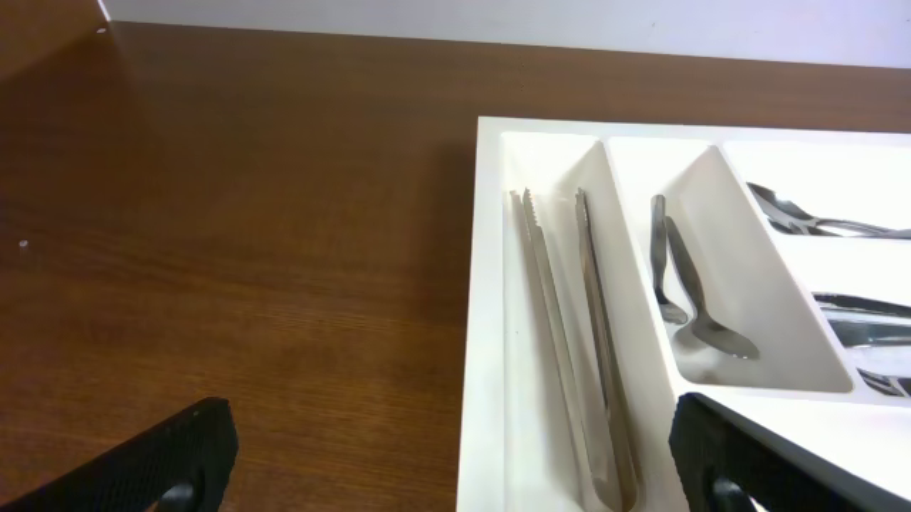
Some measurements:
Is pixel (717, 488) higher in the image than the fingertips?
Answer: no
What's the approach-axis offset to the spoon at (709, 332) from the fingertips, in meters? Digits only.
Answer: 0.152
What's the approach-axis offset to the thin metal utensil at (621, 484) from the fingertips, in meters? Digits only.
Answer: 0.077
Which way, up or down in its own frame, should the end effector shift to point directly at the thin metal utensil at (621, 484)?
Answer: down
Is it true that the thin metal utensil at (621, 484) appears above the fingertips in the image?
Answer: no
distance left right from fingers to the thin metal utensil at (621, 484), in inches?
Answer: right 3.1
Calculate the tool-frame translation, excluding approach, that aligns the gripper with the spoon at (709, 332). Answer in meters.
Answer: right 0.148, then down 0.085
